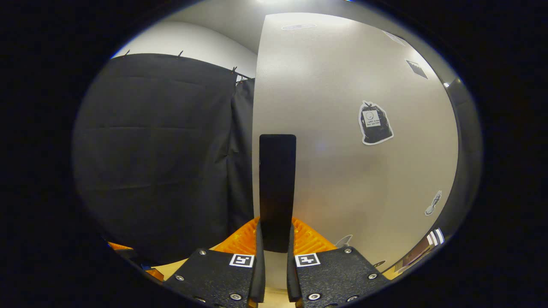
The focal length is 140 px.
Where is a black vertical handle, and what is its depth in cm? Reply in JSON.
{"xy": [276, 144], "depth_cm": 11.1}
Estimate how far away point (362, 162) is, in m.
0.141
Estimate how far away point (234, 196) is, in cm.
78.2
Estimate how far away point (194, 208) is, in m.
0.597
